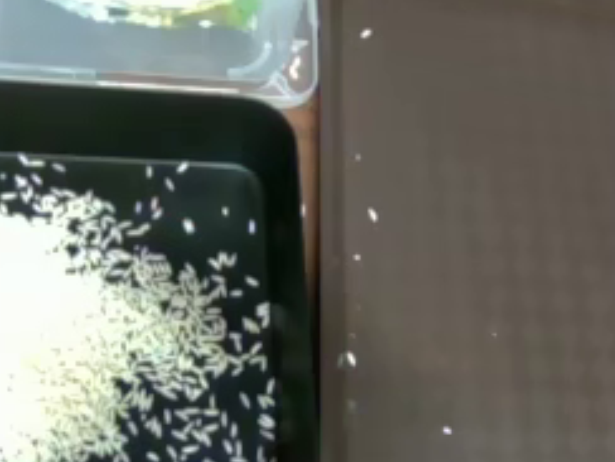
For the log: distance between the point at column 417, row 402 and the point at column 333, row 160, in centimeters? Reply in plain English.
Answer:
It comes to 12.8 cm.
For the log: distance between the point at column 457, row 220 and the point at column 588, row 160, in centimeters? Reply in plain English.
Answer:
It comes to 9.1 cm.
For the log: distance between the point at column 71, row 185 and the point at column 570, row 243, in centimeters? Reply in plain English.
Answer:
It comes to 24.5 cm.
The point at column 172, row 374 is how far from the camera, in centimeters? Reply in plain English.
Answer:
It's about 34.3 cm away.
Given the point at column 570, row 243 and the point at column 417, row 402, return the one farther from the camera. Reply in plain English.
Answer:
That's the point at column 570, row 243.
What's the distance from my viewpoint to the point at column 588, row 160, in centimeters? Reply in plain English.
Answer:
The camera is 44.4 cm from the point at column 588, row 160.
